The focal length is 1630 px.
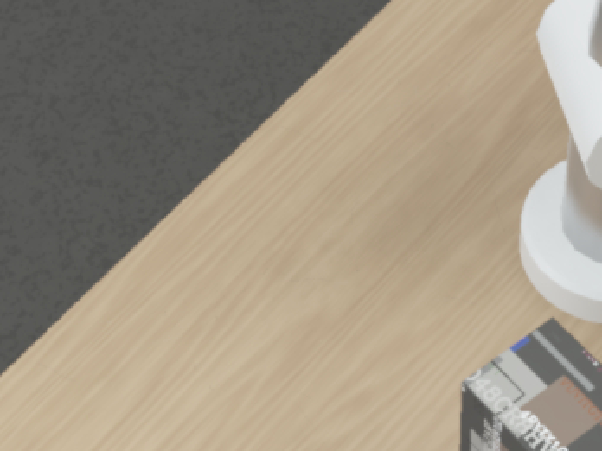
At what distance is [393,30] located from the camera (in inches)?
47.92

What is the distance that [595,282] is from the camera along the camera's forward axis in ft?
3.418

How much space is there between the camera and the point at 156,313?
1091 millimetres

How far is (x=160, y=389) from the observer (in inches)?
41.67

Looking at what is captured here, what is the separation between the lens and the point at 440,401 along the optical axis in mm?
1040

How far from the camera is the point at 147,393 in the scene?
3.469 feet
